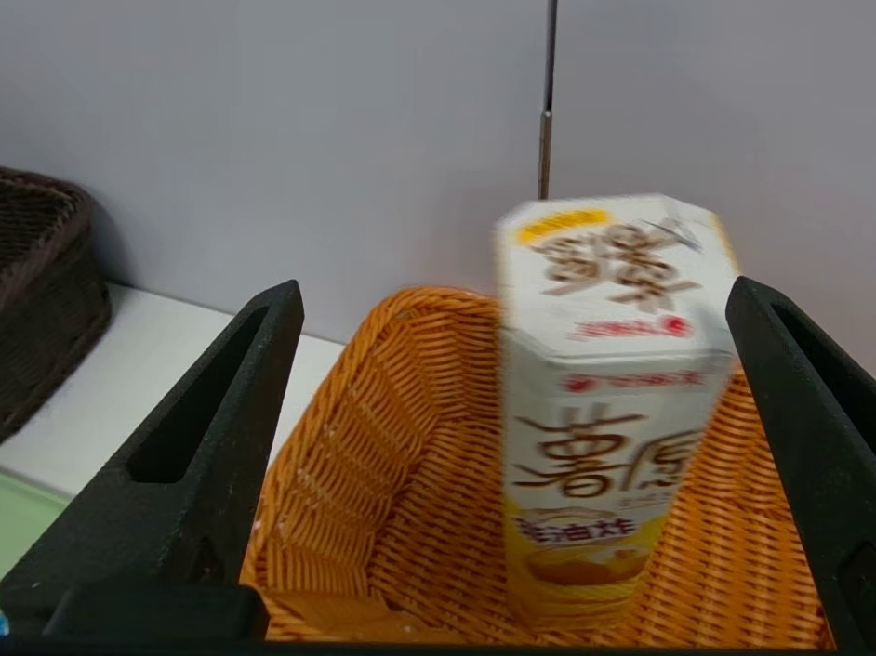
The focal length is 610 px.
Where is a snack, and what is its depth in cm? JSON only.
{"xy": [615, 264], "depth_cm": 16.8}
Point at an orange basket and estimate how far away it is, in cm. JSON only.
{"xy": [375, 557], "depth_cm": 32.6}
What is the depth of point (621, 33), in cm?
21.4
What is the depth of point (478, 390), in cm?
37.0
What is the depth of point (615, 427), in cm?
16.2
